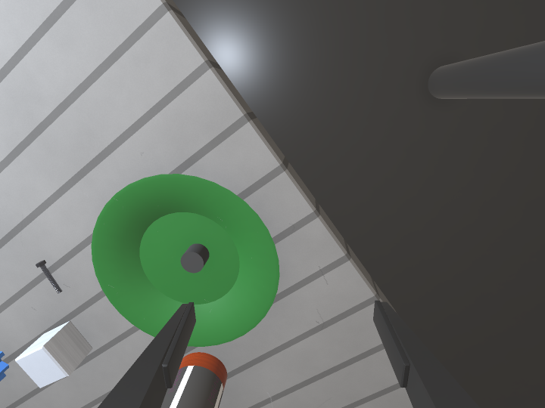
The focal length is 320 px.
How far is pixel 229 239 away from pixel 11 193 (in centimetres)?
17.5

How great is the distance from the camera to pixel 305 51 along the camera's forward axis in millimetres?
938

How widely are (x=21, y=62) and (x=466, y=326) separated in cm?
138.4

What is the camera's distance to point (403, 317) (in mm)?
1175

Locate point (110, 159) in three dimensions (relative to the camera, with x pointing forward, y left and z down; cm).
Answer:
(23.5, 11.7, -3.3)

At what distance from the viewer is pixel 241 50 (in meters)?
0.955

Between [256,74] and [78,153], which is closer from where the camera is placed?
[78,153]

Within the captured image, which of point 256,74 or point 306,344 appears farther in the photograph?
point 256,74

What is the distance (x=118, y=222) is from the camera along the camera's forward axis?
236 mm

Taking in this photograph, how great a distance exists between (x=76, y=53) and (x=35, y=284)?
19.5 centimetres

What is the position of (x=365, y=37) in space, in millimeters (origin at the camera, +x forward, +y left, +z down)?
(912, -263, -470)

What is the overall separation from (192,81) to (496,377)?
5.009 feet

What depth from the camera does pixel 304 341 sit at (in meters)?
0.267

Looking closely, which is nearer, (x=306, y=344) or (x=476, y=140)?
(x=306, y=344)

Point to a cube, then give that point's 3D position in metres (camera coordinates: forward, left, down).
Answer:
(54, 355), at (0.260, 0.174, 0.122)

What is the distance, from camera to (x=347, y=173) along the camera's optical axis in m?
1.034

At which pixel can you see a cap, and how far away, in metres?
(194, 258), 0.232 metres

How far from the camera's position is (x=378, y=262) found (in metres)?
1.118

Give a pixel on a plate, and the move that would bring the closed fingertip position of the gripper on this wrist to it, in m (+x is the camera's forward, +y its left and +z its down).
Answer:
(157, 242), offset (0.100, 0.093, -0.019)

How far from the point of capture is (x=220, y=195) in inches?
8.65

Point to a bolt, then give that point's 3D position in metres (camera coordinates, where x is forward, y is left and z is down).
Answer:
(48, 276), at (0.268, 0.185, 0.060)
